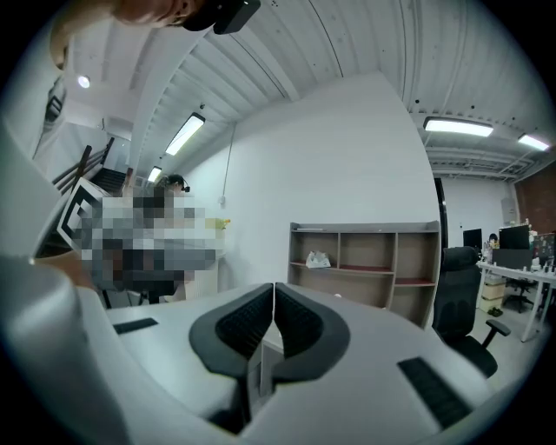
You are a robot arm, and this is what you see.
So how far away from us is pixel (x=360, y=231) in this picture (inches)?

25.4

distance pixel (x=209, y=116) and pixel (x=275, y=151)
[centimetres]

140.6

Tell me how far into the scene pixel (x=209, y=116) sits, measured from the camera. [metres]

1.564

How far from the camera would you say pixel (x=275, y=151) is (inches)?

47.8

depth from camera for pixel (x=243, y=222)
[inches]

51.8

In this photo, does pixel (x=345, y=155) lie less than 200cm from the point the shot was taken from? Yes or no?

Yes.

